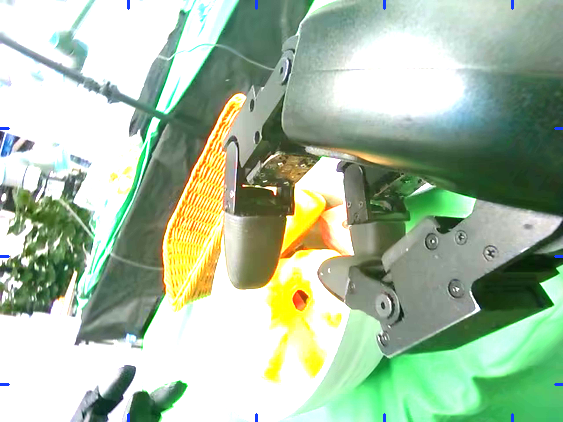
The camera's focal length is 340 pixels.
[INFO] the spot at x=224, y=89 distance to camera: 94.4 cm
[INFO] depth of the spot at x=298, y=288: 27.1 cm
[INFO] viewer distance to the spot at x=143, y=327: 120.7 cm
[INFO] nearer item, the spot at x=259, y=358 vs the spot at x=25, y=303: The spot at x=259, y=358
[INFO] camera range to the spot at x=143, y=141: 111.9 cm
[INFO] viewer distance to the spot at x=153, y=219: 105.0 cm
